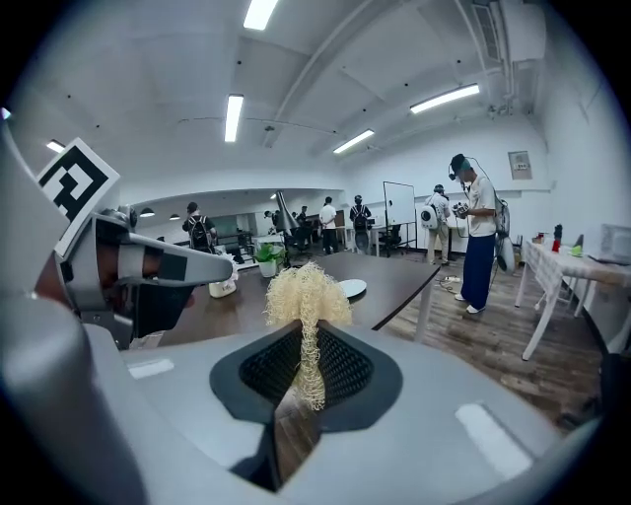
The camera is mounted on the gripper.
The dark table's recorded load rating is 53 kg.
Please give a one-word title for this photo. Robotics
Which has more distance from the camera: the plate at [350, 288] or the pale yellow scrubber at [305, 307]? Looks like the plate.
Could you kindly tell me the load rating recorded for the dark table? 53 kg
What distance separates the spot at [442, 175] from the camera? Maybe 8 feet.
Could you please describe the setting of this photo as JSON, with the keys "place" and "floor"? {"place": "large indoor room with white walls", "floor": "wood-look planks"}
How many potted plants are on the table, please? Just one
